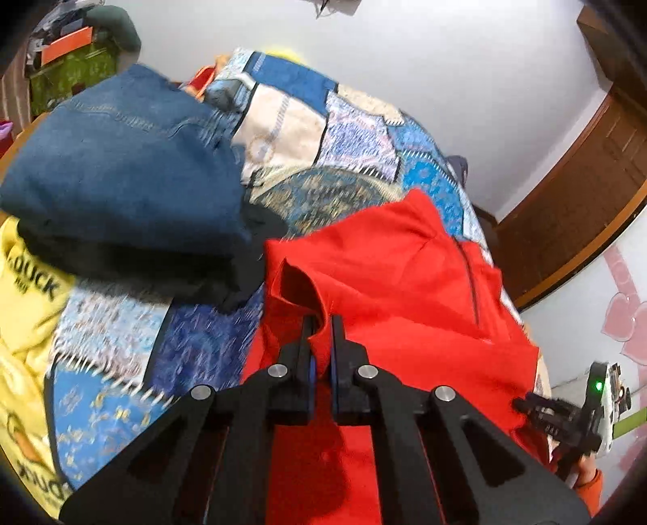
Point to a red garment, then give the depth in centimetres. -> (404, 282), 26.8 centimeters
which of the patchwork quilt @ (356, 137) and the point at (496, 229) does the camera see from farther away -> the point at (496, 229)
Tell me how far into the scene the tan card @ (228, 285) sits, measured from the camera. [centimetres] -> not in this picture
